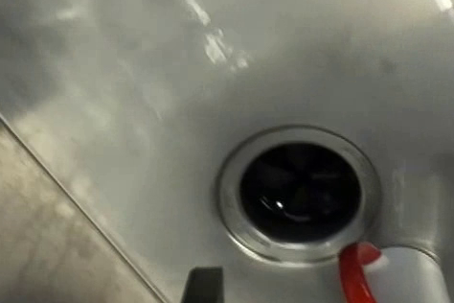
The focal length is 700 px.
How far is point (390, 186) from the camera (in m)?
0.489
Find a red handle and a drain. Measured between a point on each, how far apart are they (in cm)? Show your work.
Red handle: pixel (358, 254), depth ≈ 47.2 cm
Drain: pixel (299, 179), depth ≈ 50.8 cm
Gap in the image plane ≈ 6.5 cm
Depth gap = 50.8 - 47.2 = 3.6 cm
Total distance = √(gap in the image plane² + depth gap²) = √(6.5² + 3.6²) = 7.4 cm
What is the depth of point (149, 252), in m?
0.532
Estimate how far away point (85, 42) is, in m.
0.440
